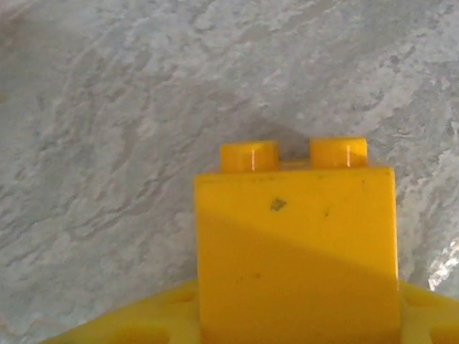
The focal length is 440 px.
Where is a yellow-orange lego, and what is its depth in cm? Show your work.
Pixel: (301, 300)
Endpoints: (198, 278), (396, 270)
Apparent size = sqrt((396 - 198)**2 + (278 - 270)**2) = 198 px
True size ~ 3.1 cm
Distance from the camera = focal length * true size / apparent size = 440 * 3.1 / 198 = 6.9 cm
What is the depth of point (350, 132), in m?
0.10
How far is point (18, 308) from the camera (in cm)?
10.4
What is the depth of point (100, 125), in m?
0.10
